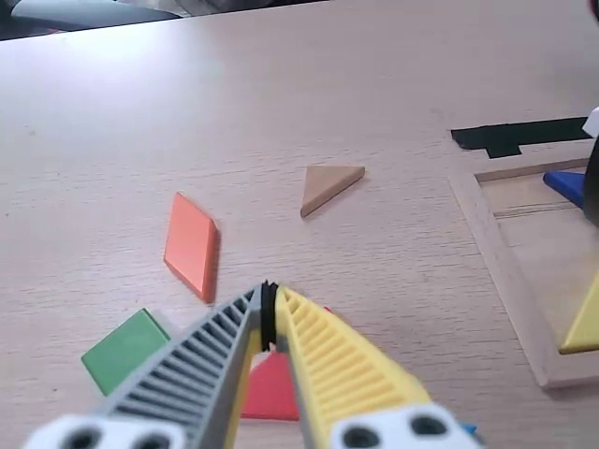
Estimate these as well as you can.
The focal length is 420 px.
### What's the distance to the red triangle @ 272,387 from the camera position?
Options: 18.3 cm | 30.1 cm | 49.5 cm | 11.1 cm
18.3 cm

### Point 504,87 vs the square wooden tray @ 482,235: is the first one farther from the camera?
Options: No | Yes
Yes

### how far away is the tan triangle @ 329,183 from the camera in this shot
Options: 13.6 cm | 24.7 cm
24.7 cm

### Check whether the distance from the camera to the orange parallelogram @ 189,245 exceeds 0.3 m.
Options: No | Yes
No

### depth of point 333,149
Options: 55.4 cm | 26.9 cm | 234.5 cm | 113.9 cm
26.9 cm

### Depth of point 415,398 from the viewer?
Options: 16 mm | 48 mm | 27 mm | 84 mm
84 mm

